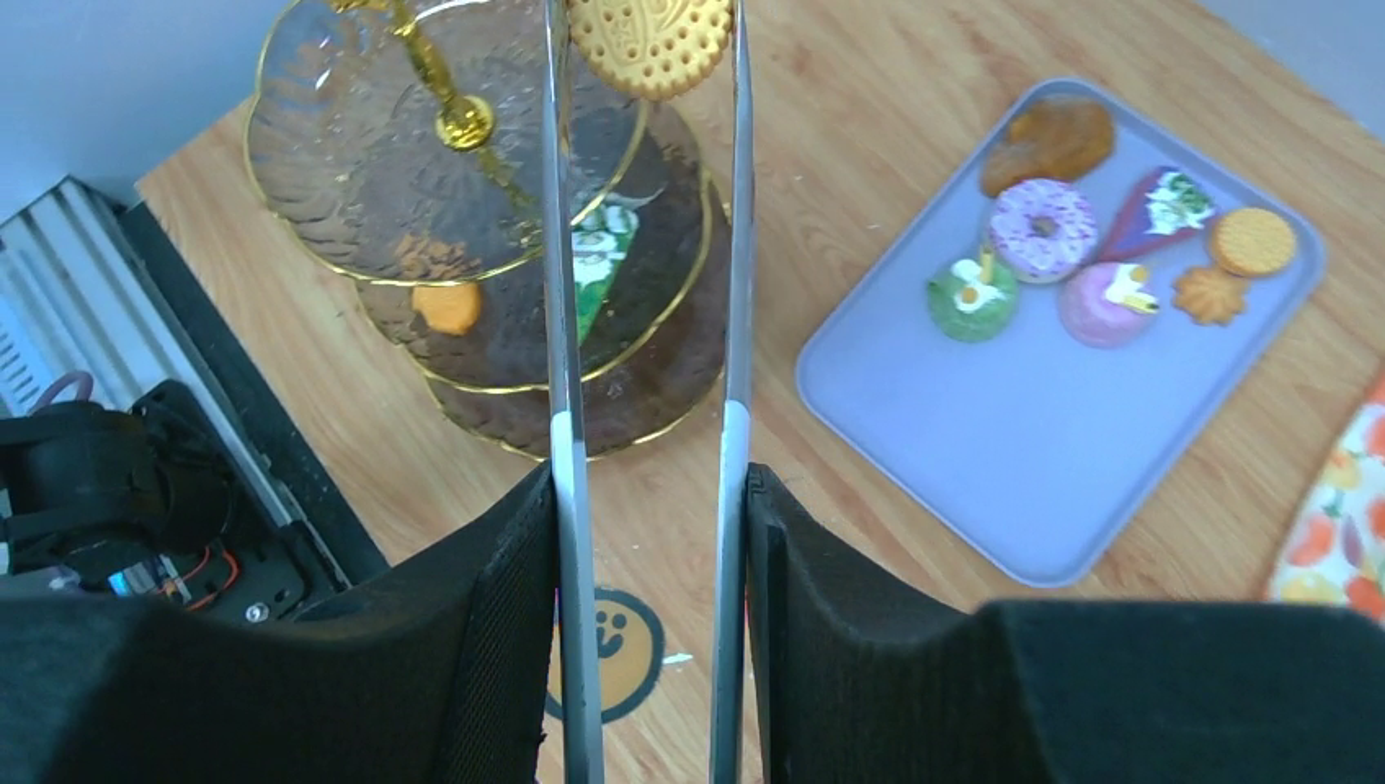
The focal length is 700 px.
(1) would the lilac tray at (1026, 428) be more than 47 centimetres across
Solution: Nope.
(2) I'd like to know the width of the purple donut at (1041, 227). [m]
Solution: Approx. 0.067 metres.
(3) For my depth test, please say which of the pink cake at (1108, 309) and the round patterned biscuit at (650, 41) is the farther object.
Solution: The pink cake.
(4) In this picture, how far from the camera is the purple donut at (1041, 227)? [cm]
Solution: Approx. 45.3 centimetres.
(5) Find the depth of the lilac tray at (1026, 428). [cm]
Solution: Approx. 45.4 centimetres.
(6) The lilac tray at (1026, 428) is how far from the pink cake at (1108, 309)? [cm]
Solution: Approx. 8.9 centimetres.
